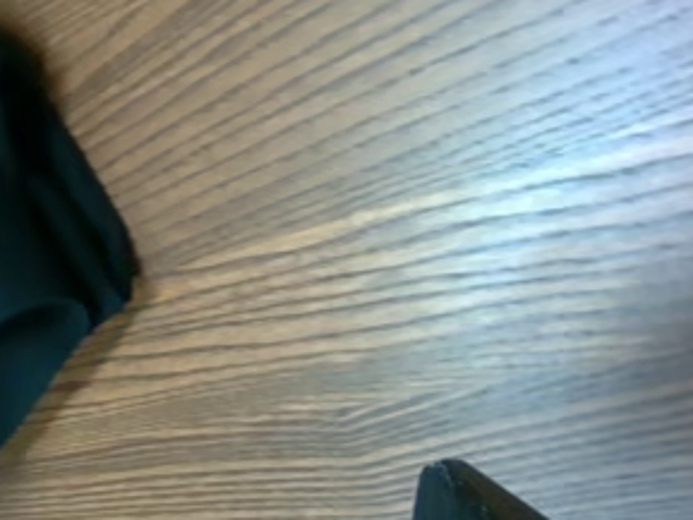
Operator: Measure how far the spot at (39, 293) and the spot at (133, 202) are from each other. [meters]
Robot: The direct distance between the spot at (39, 293) and the spot at (133, 202) works out to 0.06 m.
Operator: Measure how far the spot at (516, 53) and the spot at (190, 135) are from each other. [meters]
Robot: The direct distance between the spot at (516, 53) and the spot at (190, 135) works out to 0.14 m.
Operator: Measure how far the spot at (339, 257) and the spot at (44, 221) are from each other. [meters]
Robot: The direct distance between the spot at (339, 257) and the spot at (44, 221) works out to 0.14 m.
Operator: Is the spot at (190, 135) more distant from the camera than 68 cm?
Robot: No
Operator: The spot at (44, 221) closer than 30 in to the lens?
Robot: Yes
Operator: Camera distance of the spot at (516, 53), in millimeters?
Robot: Looking through the camera, the spot at (516, 53) is about 289 mm away.
